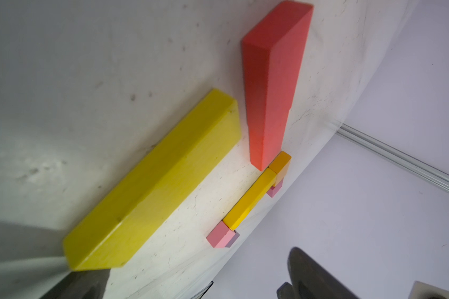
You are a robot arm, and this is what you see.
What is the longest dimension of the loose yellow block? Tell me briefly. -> Tip to tip, the loose yellow block measures about 8.8 centimetres.
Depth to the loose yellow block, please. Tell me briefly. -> Relative to the camera, the loose yellow block sits at a depth of 7.0 centimetres.
